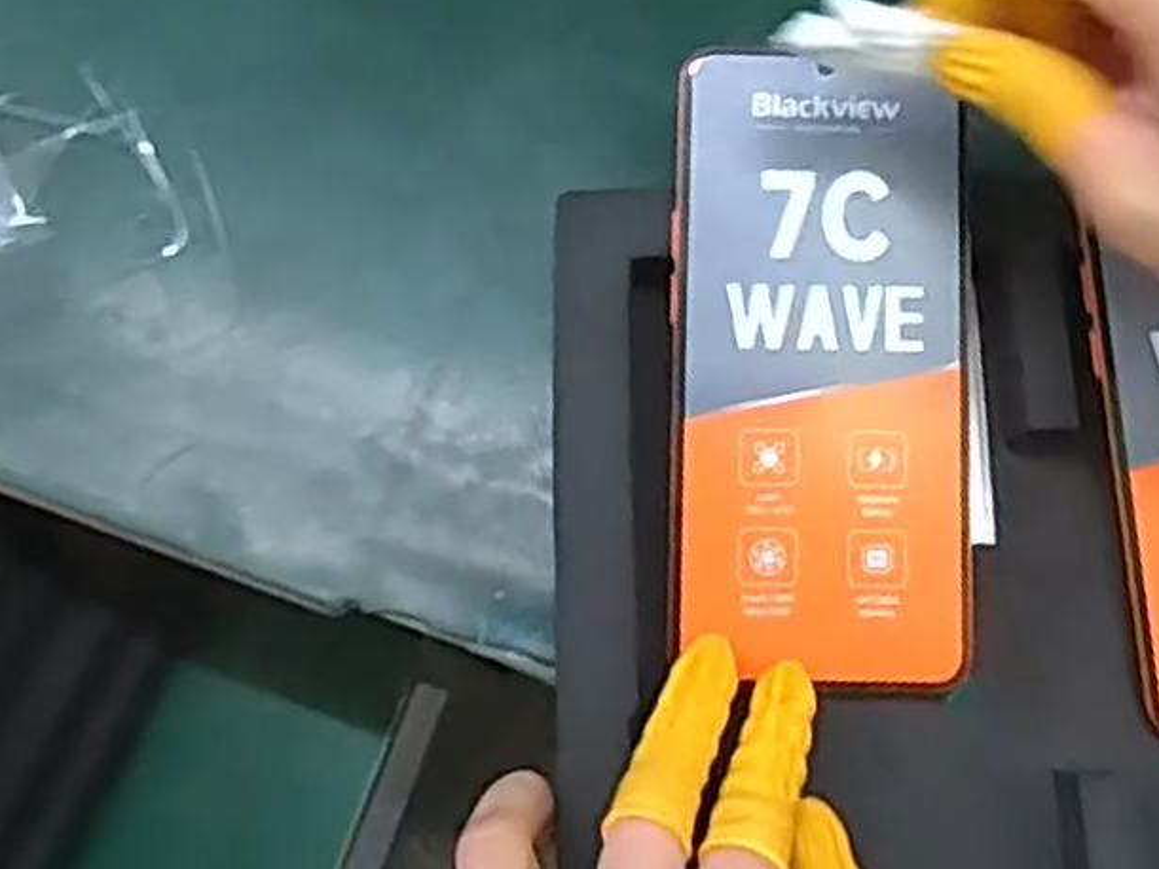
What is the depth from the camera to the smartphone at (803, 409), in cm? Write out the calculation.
Edge pixels: (823, 67), (823, 687)
Real size across the view: about 15.9 cm
Size in pixels = 687 - 67 = 620 px
Focal length: about 1300 px
Depth = focal length * real size / size in pixels = 1300 * 15.9 / 620 = 33.3 cm
